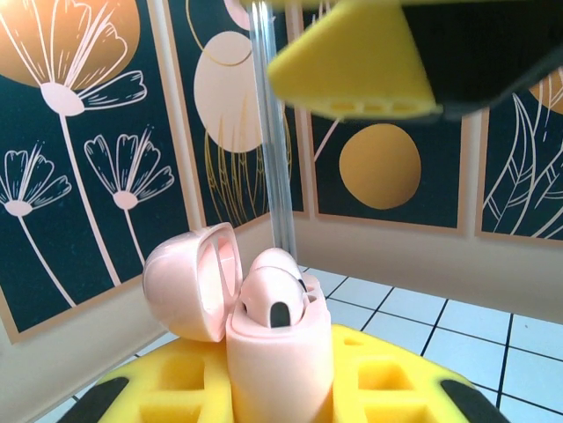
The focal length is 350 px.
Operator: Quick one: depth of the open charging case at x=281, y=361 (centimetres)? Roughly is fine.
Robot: Approximately 6 centimetres.
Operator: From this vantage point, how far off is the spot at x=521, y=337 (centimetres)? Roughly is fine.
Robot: Approximately 52 centimetres.
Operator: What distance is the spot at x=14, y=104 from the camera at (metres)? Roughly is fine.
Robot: Approximately 0.44 metres.
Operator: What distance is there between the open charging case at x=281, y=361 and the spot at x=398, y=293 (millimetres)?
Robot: Approximately 669 millimetres.
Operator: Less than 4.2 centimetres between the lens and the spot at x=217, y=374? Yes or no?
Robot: No.
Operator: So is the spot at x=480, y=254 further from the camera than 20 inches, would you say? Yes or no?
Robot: Yes.
